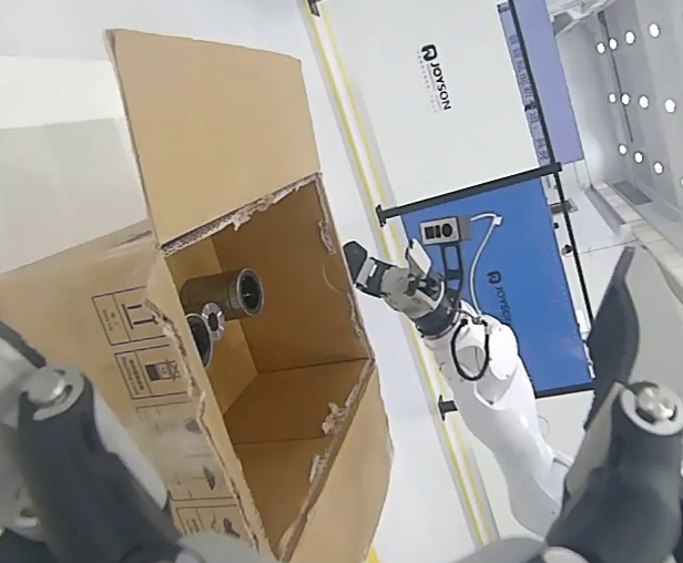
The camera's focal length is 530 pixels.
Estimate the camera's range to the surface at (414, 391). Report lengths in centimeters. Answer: 350.8
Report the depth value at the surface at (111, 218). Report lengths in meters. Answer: 0.504
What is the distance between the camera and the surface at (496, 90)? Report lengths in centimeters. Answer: 294.0
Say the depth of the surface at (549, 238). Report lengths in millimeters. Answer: 3175
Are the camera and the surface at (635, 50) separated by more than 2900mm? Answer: yep
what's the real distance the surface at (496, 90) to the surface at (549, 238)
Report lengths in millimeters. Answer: 952
